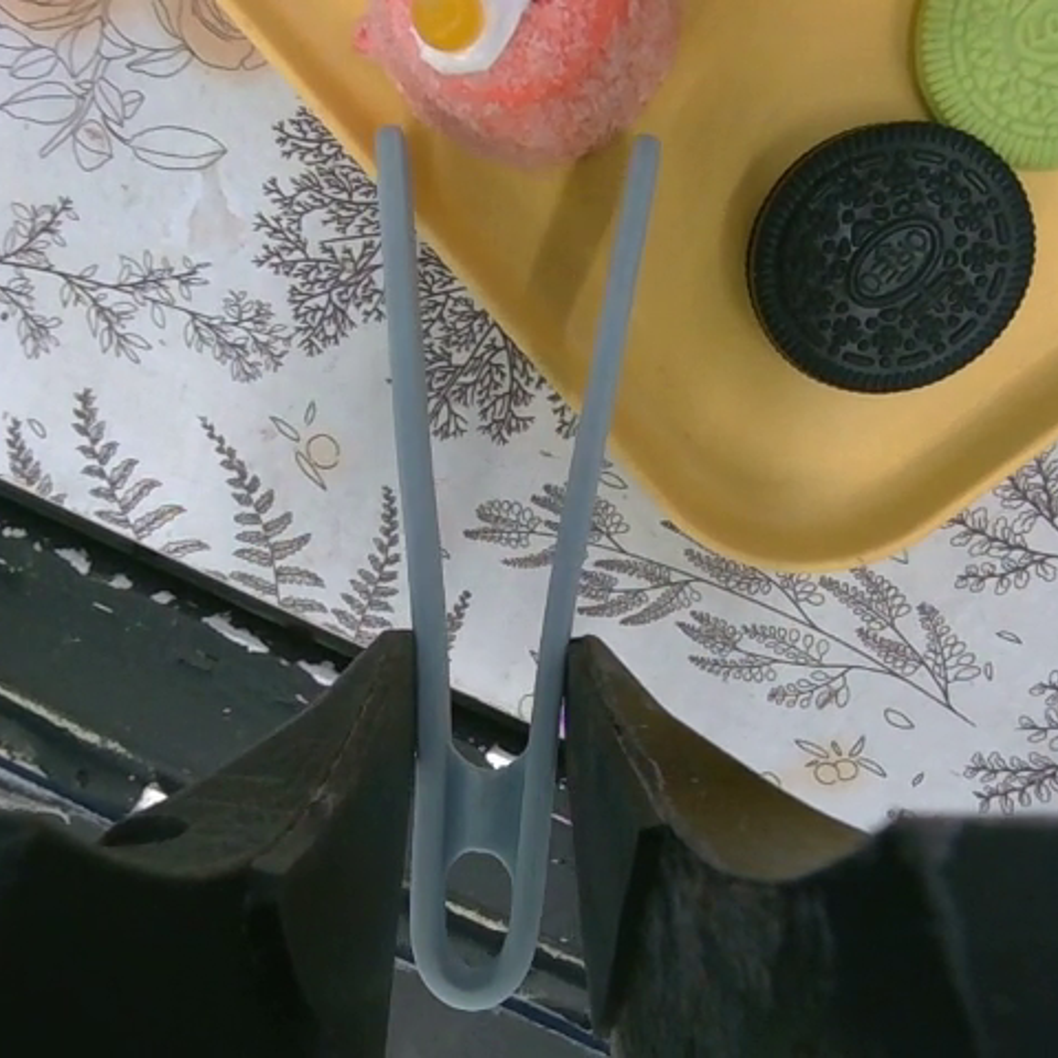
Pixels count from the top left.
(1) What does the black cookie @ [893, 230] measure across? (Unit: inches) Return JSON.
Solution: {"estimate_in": 1.8}
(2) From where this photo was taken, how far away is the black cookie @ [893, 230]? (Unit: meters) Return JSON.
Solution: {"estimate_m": 0.160}
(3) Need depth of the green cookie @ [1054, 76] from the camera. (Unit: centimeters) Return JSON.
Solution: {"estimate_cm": 15.5}
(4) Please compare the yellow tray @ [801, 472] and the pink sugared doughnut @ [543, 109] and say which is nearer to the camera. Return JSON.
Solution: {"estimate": "pink sugared doughnut"}
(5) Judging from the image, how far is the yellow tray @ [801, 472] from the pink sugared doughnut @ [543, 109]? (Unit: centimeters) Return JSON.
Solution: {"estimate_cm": 8.3}
